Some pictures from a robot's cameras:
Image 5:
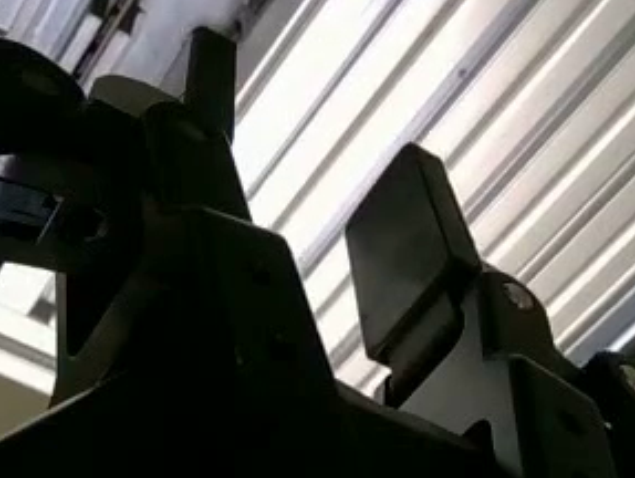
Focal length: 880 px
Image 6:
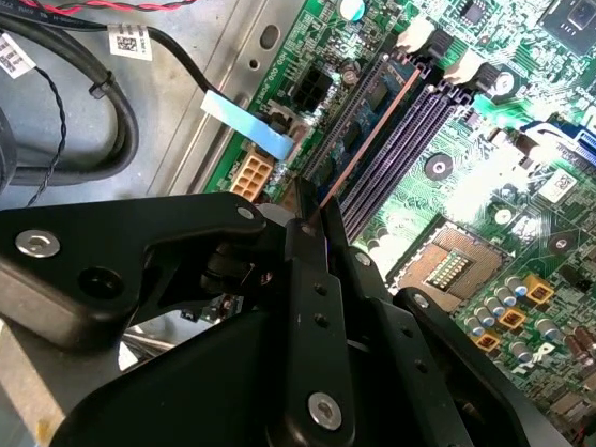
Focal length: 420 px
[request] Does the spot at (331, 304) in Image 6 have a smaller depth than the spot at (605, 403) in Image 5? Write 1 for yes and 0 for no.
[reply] 1
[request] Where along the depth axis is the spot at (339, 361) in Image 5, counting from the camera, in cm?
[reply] 38 cm
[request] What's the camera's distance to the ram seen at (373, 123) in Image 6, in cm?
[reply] 15 cm
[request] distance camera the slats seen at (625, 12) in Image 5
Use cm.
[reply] 30 cm
